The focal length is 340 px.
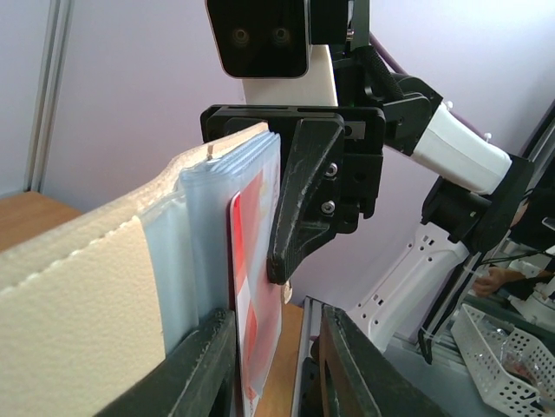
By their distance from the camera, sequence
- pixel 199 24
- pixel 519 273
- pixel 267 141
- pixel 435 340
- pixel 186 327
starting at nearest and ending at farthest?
pixel 186 327 < pixel 267 141 < pixel 199 24 < pixel 435 340 < pixel 519 273

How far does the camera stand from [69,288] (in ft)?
0.141

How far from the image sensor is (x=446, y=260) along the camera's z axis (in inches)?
16.91

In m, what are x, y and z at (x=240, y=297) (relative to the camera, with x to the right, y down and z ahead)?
(-0.009, 0.023, 0.086)

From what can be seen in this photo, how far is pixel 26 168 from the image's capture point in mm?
804

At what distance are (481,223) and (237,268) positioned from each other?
1.379ft

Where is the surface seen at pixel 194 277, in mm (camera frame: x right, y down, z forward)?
(-17, 16, 74)

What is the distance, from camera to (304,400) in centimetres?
51.7

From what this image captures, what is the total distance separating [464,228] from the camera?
42.0cm

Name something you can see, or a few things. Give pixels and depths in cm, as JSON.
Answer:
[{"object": "whitish-pink credit card", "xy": [253, 261], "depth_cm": 9.6}]

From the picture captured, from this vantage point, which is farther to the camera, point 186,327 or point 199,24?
point 199,24

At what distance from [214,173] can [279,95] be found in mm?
120

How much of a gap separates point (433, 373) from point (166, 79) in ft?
2.758

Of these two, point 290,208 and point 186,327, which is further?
point 290,208

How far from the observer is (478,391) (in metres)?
0.705

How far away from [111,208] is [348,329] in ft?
0.189

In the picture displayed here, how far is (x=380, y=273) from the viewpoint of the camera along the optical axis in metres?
0.781

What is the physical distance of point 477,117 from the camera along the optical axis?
2.129ft
